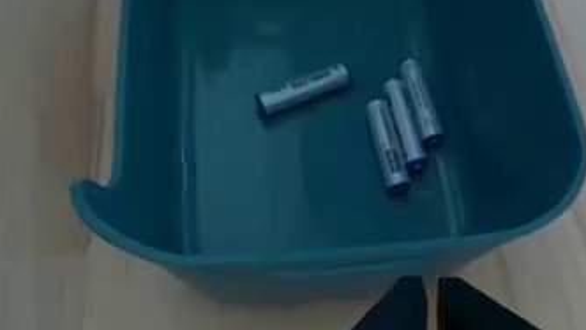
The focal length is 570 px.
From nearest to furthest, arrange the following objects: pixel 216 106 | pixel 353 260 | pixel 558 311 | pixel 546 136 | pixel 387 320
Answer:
pixel 387 320, pixel 353 260, pixel 546 136, pixel 558 311, pixel 216 106

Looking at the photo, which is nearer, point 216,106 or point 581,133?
point 581,133

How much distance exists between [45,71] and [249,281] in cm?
15.7

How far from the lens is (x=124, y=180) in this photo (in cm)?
18.7

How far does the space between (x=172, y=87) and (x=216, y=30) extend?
0.039 m

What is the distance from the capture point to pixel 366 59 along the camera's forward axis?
0.269 metres

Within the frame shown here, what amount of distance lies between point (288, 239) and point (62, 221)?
0.087 m

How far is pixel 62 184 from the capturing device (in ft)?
0.793

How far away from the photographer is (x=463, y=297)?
9.0cm

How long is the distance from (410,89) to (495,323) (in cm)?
18.5

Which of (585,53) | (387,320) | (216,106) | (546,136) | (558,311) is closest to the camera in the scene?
(387,320)

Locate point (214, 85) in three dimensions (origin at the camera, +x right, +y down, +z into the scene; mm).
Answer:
(-33, -34, 262)

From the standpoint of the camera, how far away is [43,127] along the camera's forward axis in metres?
0.255

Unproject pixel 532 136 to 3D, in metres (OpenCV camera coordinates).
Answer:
(0.079, -0.009, 0.181)

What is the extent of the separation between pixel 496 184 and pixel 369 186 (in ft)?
0.174

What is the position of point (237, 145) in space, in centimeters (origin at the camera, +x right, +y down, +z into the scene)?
(-2.2, -0.8, 24.7)

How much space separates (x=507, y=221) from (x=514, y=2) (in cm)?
7.6

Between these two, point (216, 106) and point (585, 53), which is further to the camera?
point (585, 53)

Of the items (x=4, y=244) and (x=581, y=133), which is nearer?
(x=581, y=133)

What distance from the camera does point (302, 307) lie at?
215 millimetres

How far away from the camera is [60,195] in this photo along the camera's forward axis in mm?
240

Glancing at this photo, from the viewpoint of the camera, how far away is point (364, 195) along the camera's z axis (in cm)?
23.5

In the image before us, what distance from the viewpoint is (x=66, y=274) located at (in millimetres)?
223
